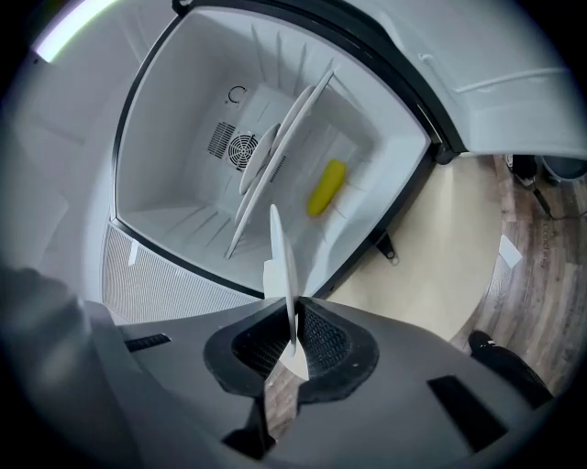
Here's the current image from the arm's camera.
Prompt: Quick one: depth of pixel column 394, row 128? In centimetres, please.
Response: The camera is separated from pixel column 394, row 128 by 16.7 centimetres.

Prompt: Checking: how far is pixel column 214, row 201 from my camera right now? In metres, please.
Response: The estimated depth of pixel column 214, row 201 from the camera is 0.357 metres.

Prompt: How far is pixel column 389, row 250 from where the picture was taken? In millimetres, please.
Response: The distance from the camera to pixel column 389, row 250 is 184 millimetres.

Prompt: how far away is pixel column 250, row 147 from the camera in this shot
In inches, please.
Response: The camera sees pixel column 250, row 147 at a depth of 11.8 inches.

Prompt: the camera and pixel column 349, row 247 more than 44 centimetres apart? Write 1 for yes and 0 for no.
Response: 0

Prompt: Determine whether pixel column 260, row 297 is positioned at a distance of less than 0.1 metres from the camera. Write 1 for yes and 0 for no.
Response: 0

